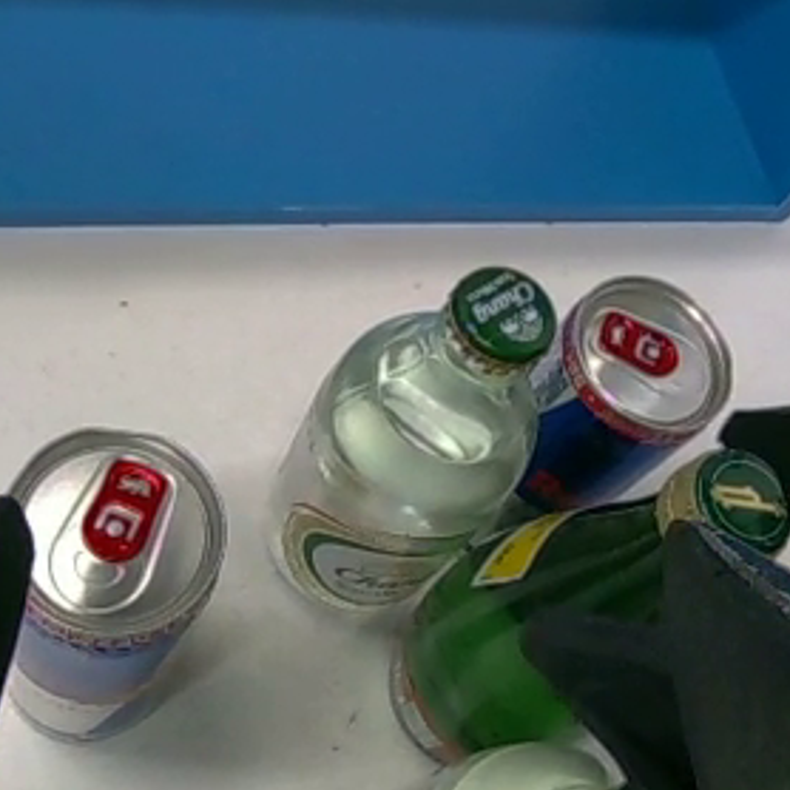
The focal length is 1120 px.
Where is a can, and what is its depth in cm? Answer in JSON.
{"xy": [120, 507], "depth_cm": 25.7}
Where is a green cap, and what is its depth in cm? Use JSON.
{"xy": [498, 308], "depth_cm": 27.0}
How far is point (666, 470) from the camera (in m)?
0.462
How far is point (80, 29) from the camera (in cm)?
47.3
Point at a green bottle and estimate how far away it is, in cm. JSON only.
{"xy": [467, 691], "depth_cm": 33.0}
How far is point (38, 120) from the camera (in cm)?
44.7
